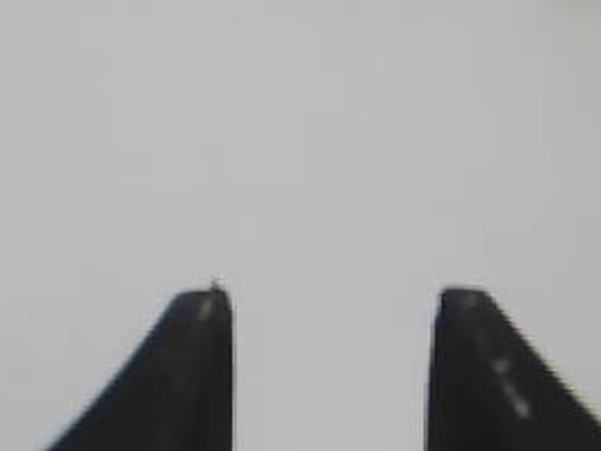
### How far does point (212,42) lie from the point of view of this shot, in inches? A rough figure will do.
19in.

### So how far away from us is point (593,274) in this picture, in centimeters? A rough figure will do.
41cm.

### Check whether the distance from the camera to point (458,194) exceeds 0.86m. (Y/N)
N.

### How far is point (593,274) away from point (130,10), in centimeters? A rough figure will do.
23cm.

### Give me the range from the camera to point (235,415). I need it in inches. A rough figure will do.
15in.

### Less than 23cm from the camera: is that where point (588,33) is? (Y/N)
N.

